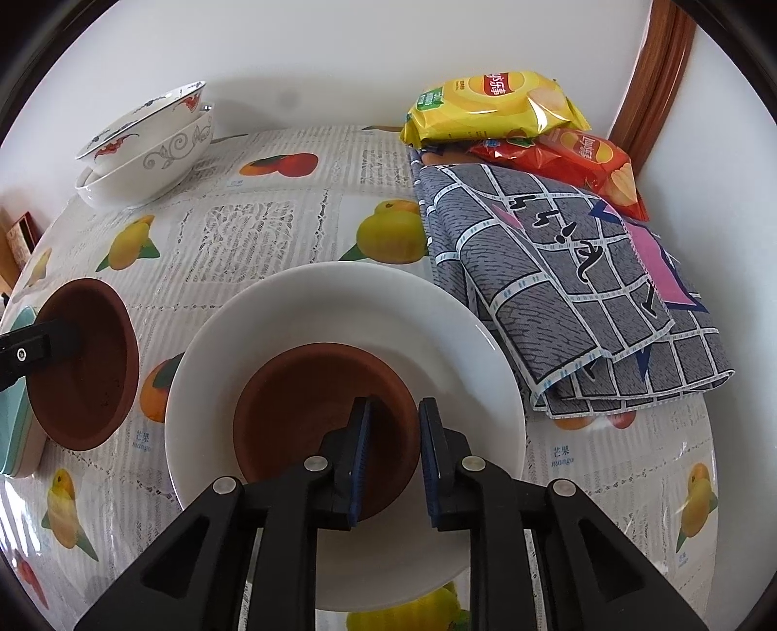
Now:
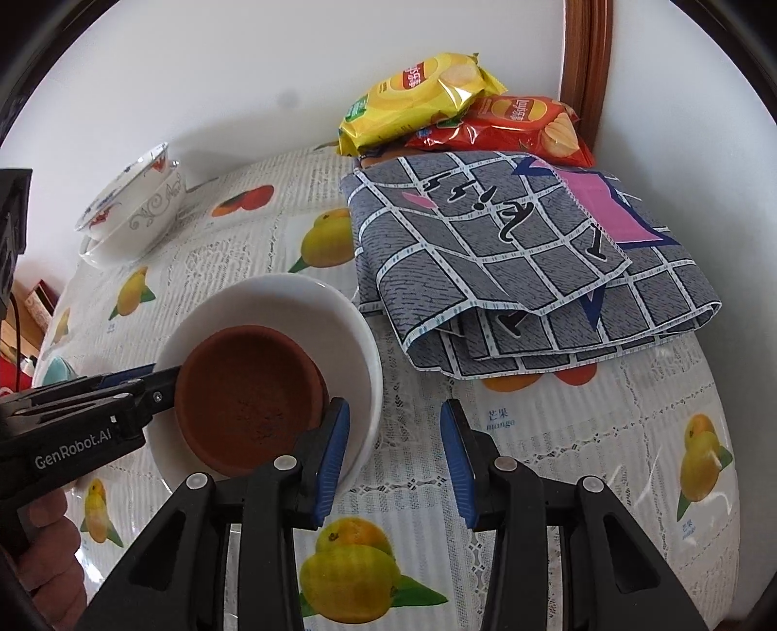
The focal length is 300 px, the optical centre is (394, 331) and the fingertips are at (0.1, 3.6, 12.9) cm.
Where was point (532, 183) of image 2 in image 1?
[603, 227]
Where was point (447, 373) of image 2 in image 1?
[547, 413]
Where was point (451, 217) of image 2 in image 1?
[537, 244]
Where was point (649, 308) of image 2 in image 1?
[683, 367]
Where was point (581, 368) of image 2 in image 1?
[626, 414]
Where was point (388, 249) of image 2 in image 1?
[510, 270]
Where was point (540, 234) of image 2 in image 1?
[607, 280]
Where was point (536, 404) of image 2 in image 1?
[590, 443]
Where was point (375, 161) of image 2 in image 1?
[440, 159]
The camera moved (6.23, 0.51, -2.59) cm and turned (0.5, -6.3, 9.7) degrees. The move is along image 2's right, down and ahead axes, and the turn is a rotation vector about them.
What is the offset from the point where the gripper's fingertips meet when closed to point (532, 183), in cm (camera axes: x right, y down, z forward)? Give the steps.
Same point in image 1: (603, 227)
Lens distortion: too large to triangulate
Depth by eye ~ 19.2 cm
Right of the camera ~ 10.5 cm
Down from the camera ~ -11.4 cm
From the fingertips = (right, down, depth) - fingertips = (10.5, -11.4, 19.2) - (0.1, 3.6, 12.9) = (10.4, -15.0, 6.3) cm
Between the fingers? no
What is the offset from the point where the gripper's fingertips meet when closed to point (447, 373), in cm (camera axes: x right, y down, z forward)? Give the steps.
Same point in image 1: (547, 413)
Lens distortion: too large to triangulate
Depth by eye ~ 13.7 cm
Right of the camera = (x - centre x) * depth / focal length = (447 - 394) * 13.7 / 300 = 2.4 cm
Down from the camera = (y - centre y) * depth / focal length = (373 - 331) * 13.7 / 300 = 1.9 cm
From the fingertips = (right, down, depth) - fingertips = (2.4, 1.9, 13.7) - (0.1, 3.6, 12.9) = (2.3, -1.7, 0.8) cm
Between the fingers? maybe
